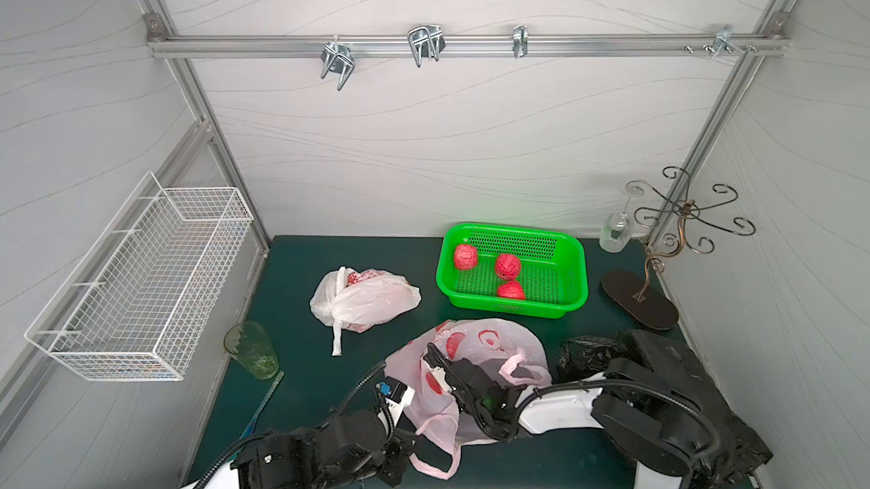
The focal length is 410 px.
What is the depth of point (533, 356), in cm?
87.2
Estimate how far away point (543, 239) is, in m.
1.141
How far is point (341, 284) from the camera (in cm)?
98.1
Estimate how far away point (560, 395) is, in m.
0.592
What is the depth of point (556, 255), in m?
1.172
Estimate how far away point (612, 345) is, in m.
0.878
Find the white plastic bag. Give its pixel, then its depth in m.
(359, 302), 0.948 m
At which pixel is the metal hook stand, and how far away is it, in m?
(688, 213), 0.856 m
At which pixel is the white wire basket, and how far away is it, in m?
(176, 249), 0.779 m
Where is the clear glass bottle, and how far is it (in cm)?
(616, 233), 97.2 cm
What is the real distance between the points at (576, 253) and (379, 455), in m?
0.789
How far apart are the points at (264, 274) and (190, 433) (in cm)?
44.7
